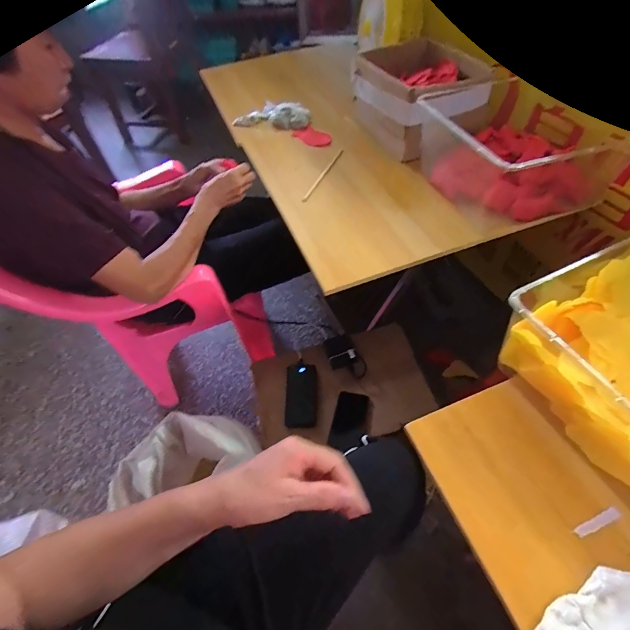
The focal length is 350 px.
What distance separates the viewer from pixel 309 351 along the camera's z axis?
90.8cm

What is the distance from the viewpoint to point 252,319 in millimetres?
892

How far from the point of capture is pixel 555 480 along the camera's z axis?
0.418 m

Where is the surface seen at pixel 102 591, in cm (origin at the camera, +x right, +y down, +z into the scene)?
(-18.8, 24.4, 30.5)

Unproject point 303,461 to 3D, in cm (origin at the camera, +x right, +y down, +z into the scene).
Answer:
(-1.0, 12.6, 29.9)

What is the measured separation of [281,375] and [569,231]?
755mm

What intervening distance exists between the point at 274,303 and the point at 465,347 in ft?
2.165

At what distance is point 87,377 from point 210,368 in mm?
408

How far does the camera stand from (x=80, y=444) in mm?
1009

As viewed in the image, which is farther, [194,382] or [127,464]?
[194,382]

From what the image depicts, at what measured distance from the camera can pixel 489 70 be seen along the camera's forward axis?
0.782 m

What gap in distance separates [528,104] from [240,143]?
723mm

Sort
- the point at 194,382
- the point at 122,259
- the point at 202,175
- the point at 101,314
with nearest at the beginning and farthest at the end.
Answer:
the point at 122,259, the point at 101,314, the point at 202,175, the point at 194,382

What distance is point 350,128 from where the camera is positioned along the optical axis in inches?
37.44

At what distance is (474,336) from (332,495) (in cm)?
87.1

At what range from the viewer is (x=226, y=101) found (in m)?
1.132

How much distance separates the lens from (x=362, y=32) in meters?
1.047

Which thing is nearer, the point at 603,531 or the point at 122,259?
the point at 603,531

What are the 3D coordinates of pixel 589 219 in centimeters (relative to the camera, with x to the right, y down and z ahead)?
(58.2, -20.2, 73.6)

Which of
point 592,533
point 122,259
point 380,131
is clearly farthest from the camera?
point 380,131

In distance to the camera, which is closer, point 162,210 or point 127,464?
point 127,464

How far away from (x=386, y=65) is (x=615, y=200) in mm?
601

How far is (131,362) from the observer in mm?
1092
